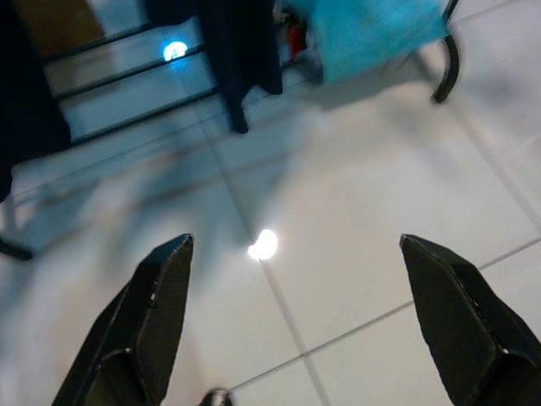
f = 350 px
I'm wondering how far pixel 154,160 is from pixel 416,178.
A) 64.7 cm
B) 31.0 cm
A
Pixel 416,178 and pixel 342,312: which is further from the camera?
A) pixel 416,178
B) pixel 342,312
A
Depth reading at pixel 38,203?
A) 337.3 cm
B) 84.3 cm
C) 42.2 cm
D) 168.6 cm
B
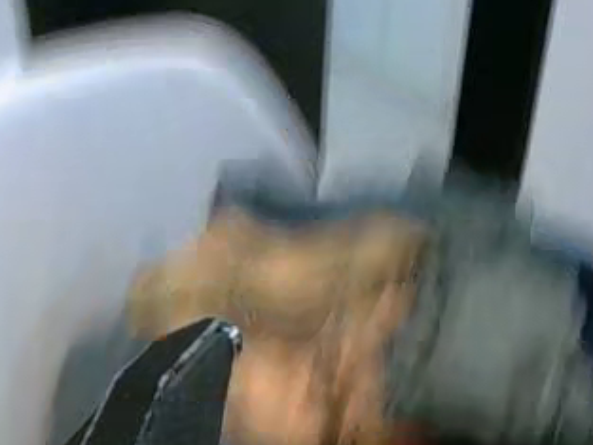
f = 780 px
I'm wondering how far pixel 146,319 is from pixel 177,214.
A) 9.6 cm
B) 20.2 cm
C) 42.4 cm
A
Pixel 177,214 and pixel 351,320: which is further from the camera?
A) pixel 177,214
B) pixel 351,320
A
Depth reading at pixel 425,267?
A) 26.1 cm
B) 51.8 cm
B
